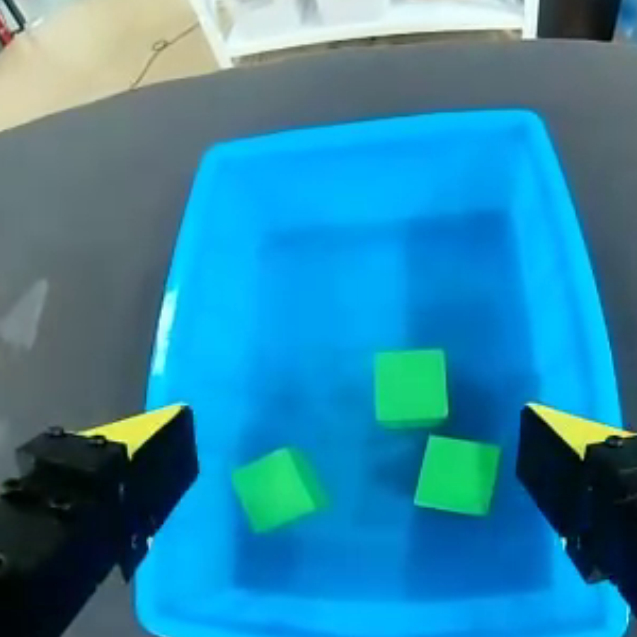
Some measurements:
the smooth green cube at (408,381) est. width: 3.0 cm.
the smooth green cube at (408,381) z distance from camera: 17.9 cm.
